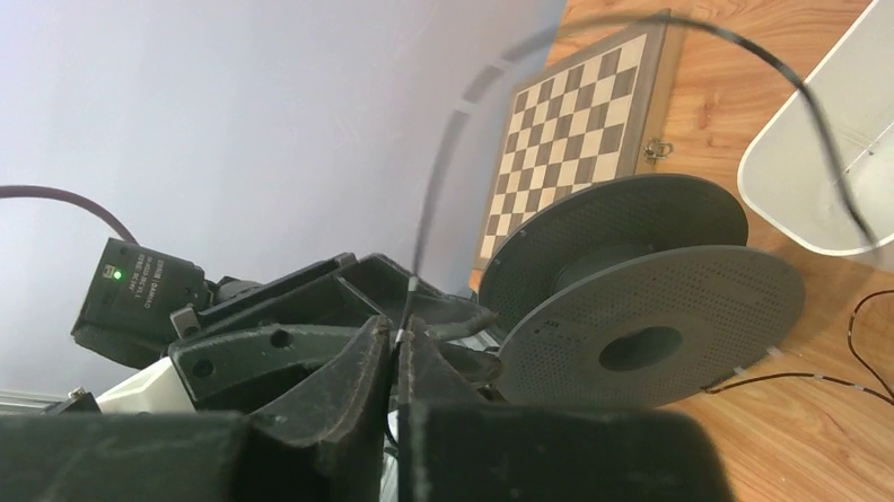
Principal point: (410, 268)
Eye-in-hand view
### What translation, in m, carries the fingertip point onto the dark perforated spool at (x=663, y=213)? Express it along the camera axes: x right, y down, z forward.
[0.172, -0.054, 0.168]

